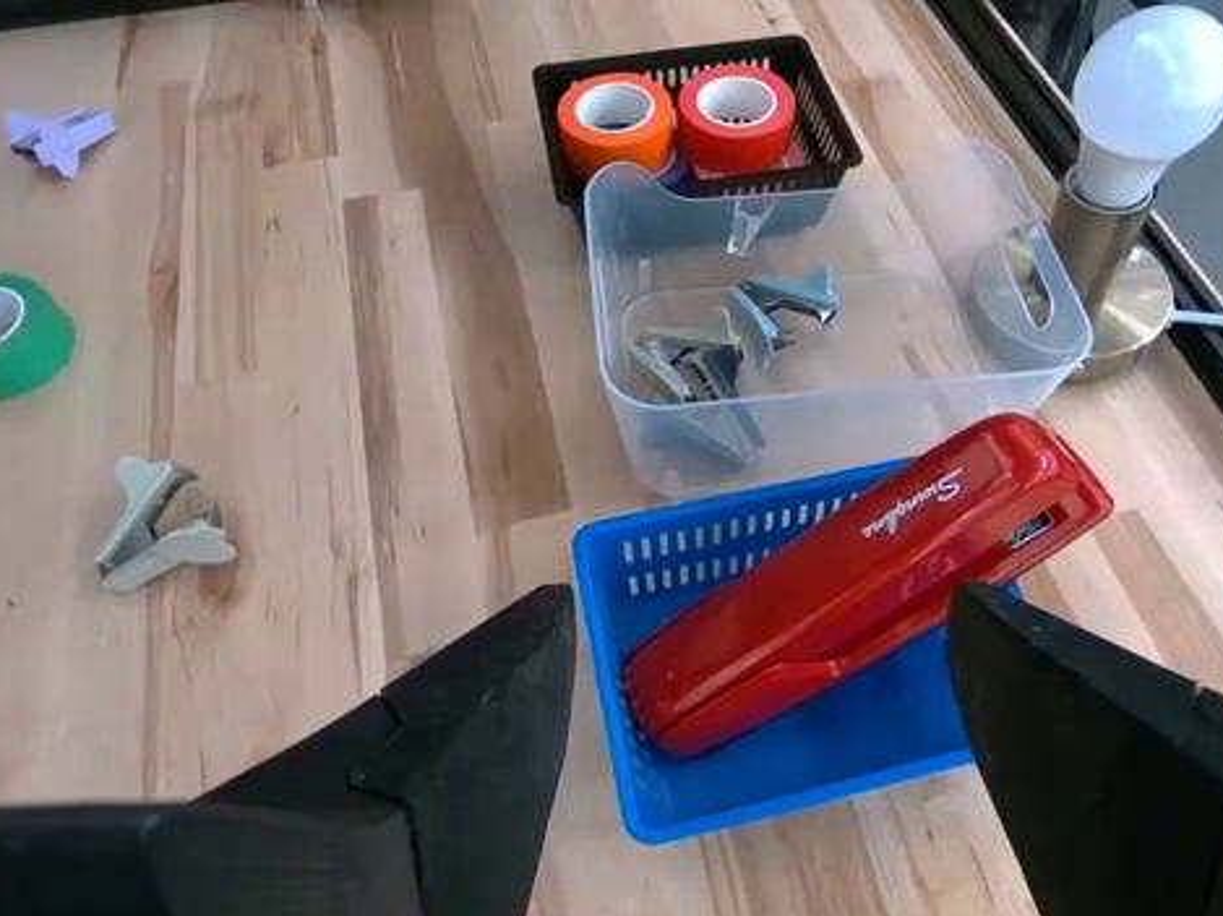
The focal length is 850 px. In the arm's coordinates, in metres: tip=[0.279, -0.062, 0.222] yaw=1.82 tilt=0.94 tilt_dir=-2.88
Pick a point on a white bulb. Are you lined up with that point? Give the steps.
White bulb: pixel (1156, 82)
Going straight down, the gripper lands at: (733, 879)
Error right in the image ≈ 0.164 m
Error up in the image ≈ 0.258 m
Image right, in the arm's axes = (cos(yaw), sin(yaw)) = (cos(1.82), sin(1.82)) = (-0.247, 0.969)
Image up, in the arm's axes = (-sin(yaw), cos(yaw)) = (-0.969, -0.247)
Move = error right * image right + error up * image up = 0.164 * (-0.247, 0.969) + 0.258 * (-0.969, -0.247) = (-0.291, 0.095) m
Target = tip + move = (0.279, -0.062) + (-0.291, 0.095) = (-0.012, 0.033) m
Length of the move = sqrt((-0.291)^2 + 0.095^2) = 0.306 m
Lined up (within 0.02 m)? 0.306 >= 0.02, so no
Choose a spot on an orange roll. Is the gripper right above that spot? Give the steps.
Orange roll: pixel (616, 105)
Going straight down, the gripper lands at: (733, 879)
Error right in the image ≈ -0.059 m
Error up in the image ≈ 0.376 m
Image right, in the arm's axes = (cos(yaw), sin(yaw)) = (cos(1.82), sin(1.82)) = (-0.247, 0.969)
Image up, in the arm's axes = (-sin(yaw), cos(yaw)) = (-0.969, -0.247)
Move = error right * image right + error up * image up = -0.059 * (-0.247, 0.969) + 0.376 * (-0.969, -0.247) = (-0.350, -0.150) m
Target = tip + move = (0.279, -0.062) + (-0.350, -0.150) = (-0.071, -0.212) m
Length of the move = sqrt((-0.350)^2 + (-0.150)^2) = 0.381 m
Lined up (within 0.02 m)? 0.381 >= 0.02, so no
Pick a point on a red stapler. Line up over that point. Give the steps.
Red stapler: pixel (1000, 494)
Going straight down, the gripper lands at: (733, 879)
Error right in the image ≈ 0.075 m
Error up in the image ≈ 0.084 m
Image right, in the arm's axes = (cos(yaw), sin(yaw)) = (cos(1.82), sin(1.82)) = (-0.247, 0.969)
Image up, in the arm's axes = (-sin(yaw), cos(yaw)) = (-0.969, -0.247)
Move = error right * image right + error up * image up = 0.075 * (-0.247, 0.969) + 0.084 * (-0.969, -0.247) = (-0.100, 0.052) m
Target = tip + move = (0.279, -0.062) + (-0.100, 0.052) = (0.179, -0.010) m
Length of the move = sqrt((-0.100)^2 + 0.052^2) = 0.113 m
Lined up already (within 0.02 m)? 0.113 >= 0.02, so no
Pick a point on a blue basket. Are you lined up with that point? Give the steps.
Blue basket: pixel (872, 734)
Going straight down, the gripper lands at: (733, 879)
Error right in the image ≈ 0.054 m
Error up in the image ≈ 0.050 m
Image right, in the arm's axes = (cos(yaw), sin(yaw)) = (cos(1.82), sin(1.82)) = (-0.247, 0.969)
Image up, in the arm's axes = (-sin(yaw), cos(yaw)) = (-0.969, -0.247)
Move = error right * image right + error up * image up = 0.054 * (-0.247, 0.969) + 0.050 * (-0.969, -0.247) = (-0.062, 0.040) m
Target = tip + move = (0.279, -0.062) + (-0.062, 0.040) = (0.217, -0.022) m
Length of the move = sqrt((-0.062)^2 + 0.040^2) = 0.074 m
Lined up (within 0.02 m)? 0.074 >= 0.02, so no
